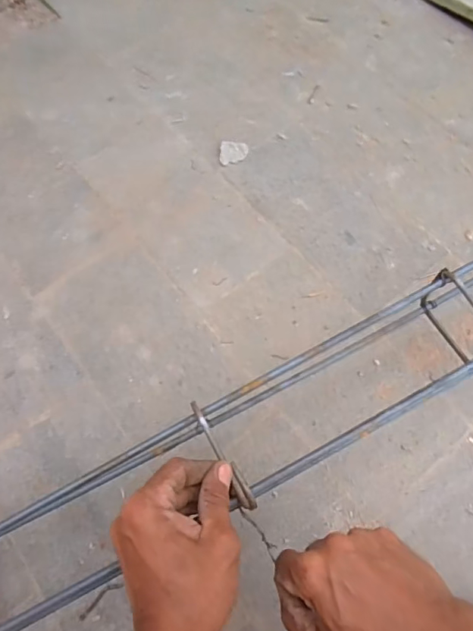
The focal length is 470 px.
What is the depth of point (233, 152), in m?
0.67
